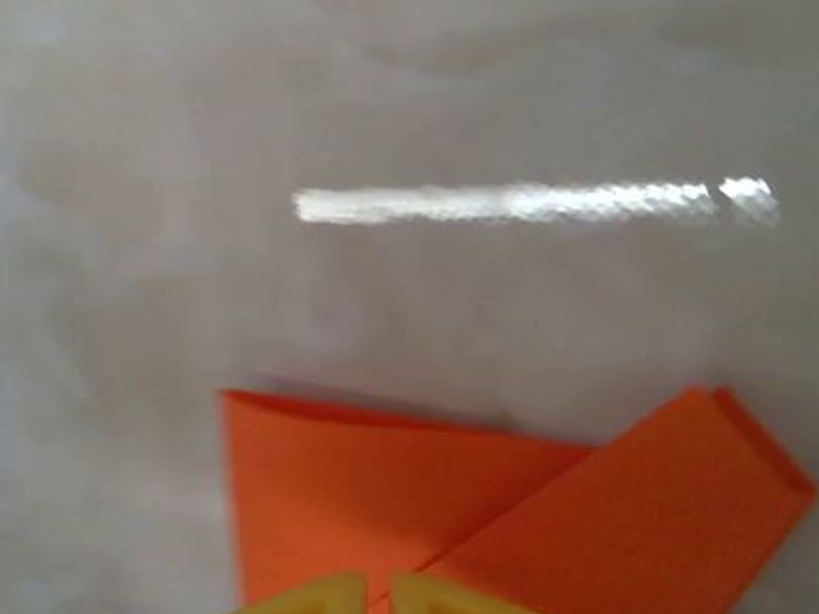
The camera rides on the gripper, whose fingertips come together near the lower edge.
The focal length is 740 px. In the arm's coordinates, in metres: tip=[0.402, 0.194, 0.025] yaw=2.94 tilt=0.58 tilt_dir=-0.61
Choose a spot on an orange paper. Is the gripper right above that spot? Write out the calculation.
Orange paper: at (376, 477)
Spot straight below the gripper: (417, 570)
Gap right in the picture ~ -0.007 m
Gap up in the picture ~ 0.012 m
Picture right, in the arm's axes = (cos(yaw), sin(yaw)) = (cos(2.94), sin(2.94)) = (-0.980, 0.200)
Picture up, in the arm's axes = (-sin(yaw), cos(yaw)) = (-0.200, -0.980)
Move = gap right * picture right + gap up * picture up = -0.007 * (-0.980, 0.200) + 0.012 * (-0.200, -0.980) = (0.004, -0.013) m
Goal = tip + move = (0.402, 0.194) + (0.004, -0.013) = (0.406, 0.181) m
Length of the move = sqrt(0.004**2 + (-0.013)**2) = 0.014 m
Lined up (within 0.02 m)? 0.014 < 0.02, so yes
